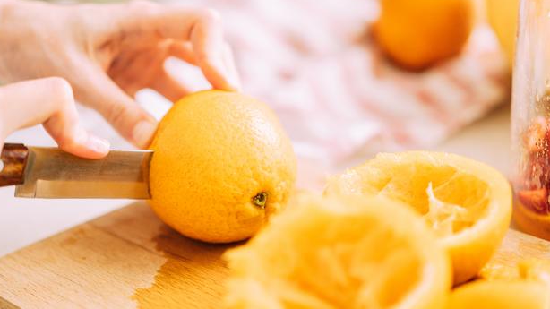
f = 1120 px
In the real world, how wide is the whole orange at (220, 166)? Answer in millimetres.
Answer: The span of the whole orange at (220, 166) from edge to edge is 68mm.
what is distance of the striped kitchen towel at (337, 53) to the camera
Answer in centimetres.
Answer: The striped kitchen towel at (337, 53) lies at roughly 84.4cm from the camera.
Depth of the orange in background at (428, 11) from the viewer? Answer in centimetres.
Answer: Relative to the camera, the orange in background at (428, 11) sits at a depth of 74.5cm.
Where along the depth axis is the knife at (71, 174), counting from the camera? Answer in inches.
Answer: Along the camera's viewing axis, the knife at (71, 174) is 19.9in out.
